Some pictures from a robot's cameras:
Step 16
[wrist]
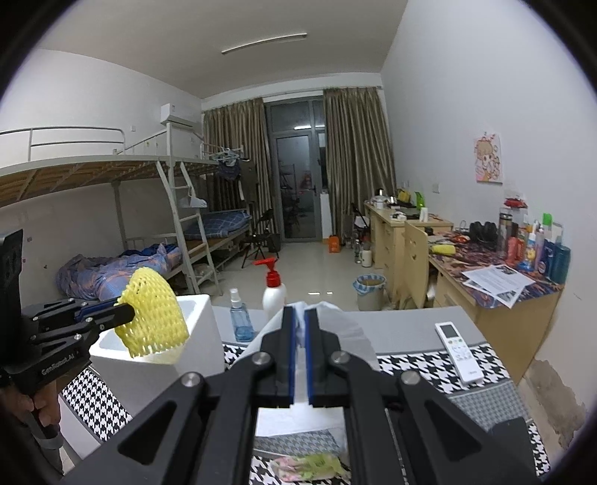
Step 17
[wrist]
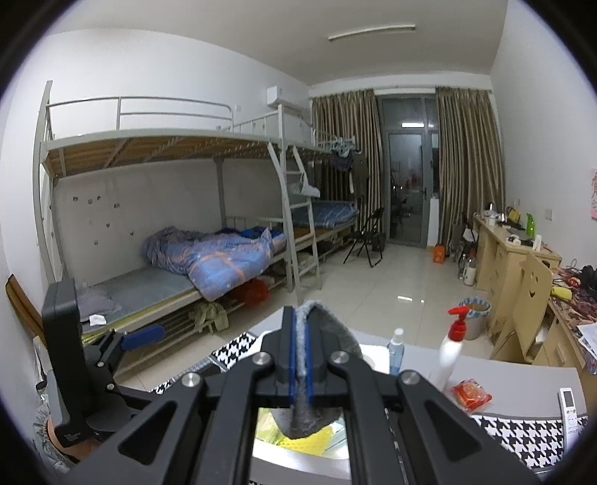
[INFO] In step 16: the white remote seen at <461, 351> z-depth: 33.7cm
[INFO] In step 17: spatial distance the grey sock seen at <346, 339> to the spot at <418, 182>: 391.0cm
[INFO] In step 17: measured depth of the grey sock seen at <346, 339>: 12.4cm
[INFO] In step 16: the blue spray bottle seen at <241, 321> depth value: 47.9cm
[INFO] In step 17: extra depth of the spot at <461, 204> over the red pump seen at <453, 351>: 253.4cm
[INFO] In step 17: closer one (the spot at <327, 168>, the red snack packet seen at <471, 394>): the red snack packet seen at <471, 394>
